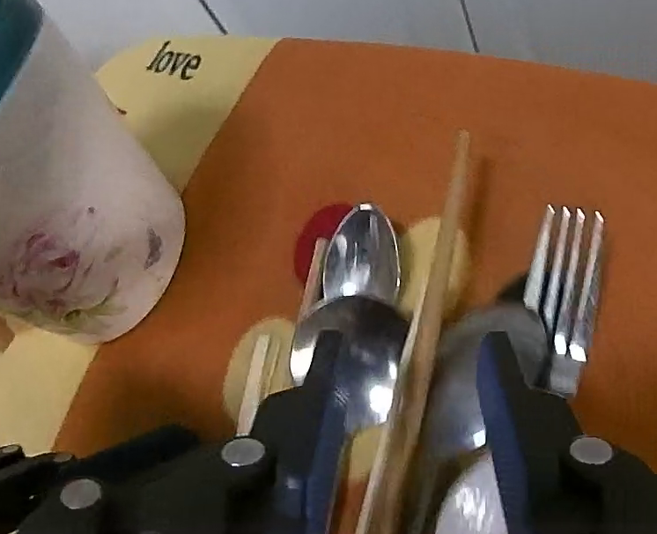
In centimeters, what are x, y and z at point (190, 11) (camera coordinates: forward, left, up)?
(78.3, 23.2, 40.0)

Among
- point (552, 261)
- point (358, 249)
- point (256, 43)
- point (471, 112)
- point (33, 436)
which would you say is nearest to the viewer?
point (552, 261)

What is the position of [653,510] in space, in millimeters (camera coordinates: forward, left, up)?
(60, -43, -35)

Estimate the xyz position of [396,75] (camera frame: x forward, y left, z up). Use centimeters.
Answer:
(22.9, -2.9, 8.5)

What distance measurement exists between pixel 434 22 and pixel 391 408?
55.7 centimetres

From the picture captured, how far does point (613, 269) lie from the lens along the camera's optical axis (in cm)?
15.4

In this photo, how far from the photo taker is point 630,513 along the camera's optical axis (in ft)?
0.201

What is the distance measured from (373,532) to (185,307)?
12.4 centimetres

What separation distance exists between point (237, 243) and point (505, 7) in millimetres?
447

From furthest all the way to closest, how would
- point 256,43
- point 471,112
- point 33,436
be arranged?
point 256,43, point 33,436, point 471,112

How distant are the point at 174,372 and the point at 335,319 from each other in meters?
0.086

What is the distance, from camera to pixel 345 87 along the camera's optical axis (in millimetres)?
239

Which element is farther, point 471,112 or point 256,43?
point 256,43

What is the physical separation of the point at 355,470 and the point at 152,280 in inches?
4.63

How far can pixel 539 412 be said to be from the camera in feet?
0.292

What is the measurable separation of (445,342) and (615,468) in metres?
0.094

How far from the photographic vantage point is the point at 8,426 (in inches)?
9.62

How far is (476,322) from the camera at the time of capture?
164mm

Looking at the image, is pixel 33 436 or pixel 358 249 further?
pixel 33 436

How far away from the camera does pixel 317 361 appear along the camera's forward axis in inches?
4.47

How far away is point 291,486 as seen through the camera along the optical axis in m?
0.080

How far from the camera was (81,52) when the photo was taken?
0.664 m

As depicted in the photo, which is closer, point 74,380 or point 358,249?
point 358,249
